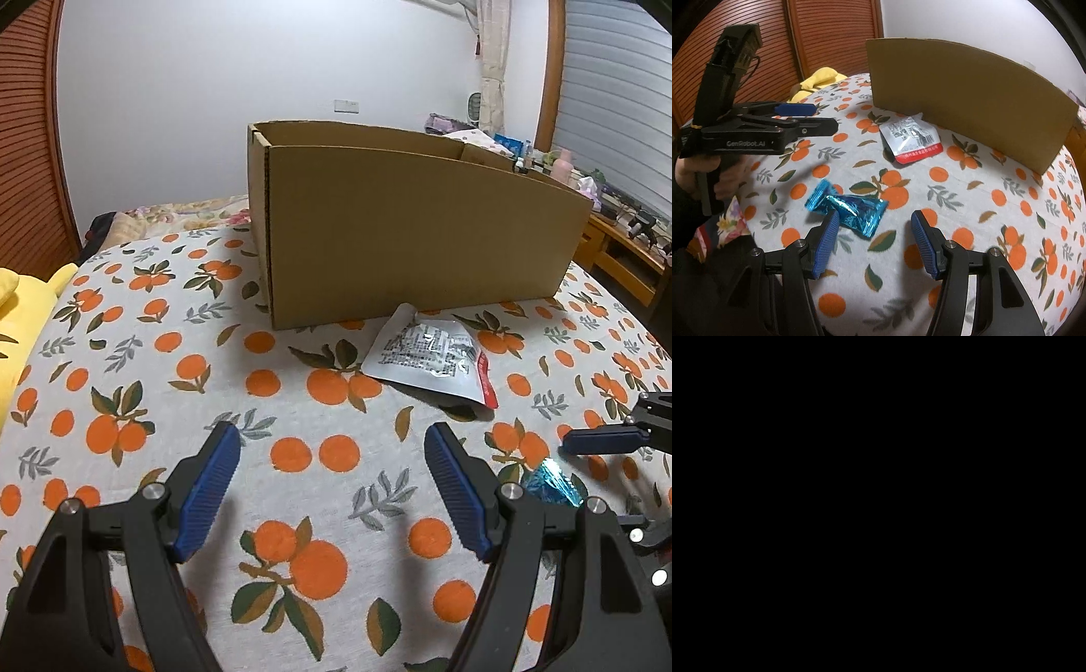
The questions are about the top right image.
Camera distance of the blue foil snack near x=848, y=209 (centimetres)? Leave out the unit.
12.3
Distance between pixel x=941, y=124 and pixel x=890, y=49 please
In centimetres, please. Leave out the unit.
12.9
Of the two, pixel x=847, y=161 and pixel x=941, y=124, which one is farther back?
pixel x=941, y=124
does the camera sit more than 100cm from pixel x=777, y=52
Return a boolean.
False
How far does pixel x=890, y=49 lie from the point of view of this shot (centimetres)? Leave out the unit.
16.6
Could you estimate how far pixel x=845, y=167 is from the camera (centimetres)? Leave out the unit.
17.2
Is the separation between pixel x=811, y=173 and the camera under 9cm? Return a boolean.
False
